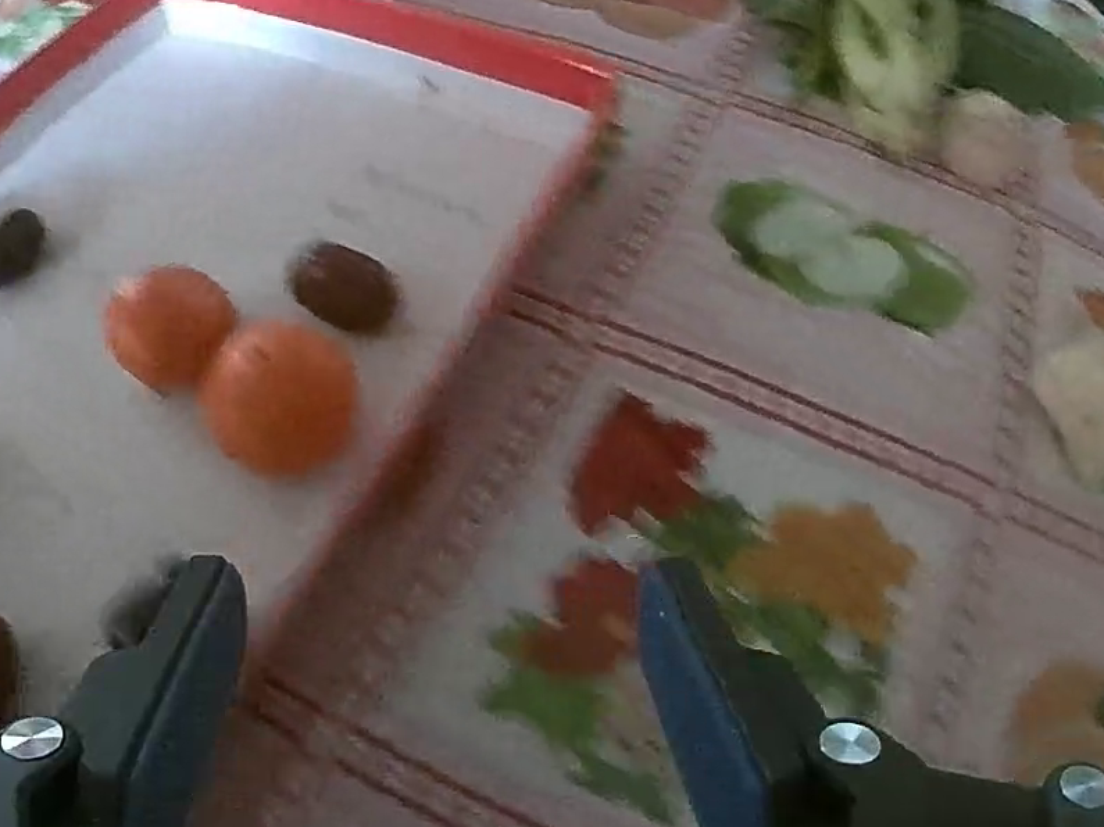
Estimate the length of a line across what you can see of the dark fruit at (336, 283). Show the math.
Actual size ≈ 3.0 cm
Endpoints: (293, 262), (394, 312)
Apparent size = √((394 − 293)² + (312 − 262)²) = 113 px
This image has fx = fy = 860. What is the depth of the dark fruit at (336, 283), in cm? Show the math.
Distance from the camera = focal length × actual size ÷ apparent size = 860 × 3.0 ÷ 113 = 22.8 cm
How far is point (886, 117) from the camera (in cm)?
25.2
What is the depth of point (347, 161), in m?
0.269
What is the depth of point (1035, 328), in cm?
21.5
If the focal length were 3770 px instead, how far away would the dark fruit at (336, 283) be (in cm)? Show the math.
Distance from the camera = focal length × actual size ÷ apparent size = 3770 × 3.0 ÷ 113 = 100.1 cm
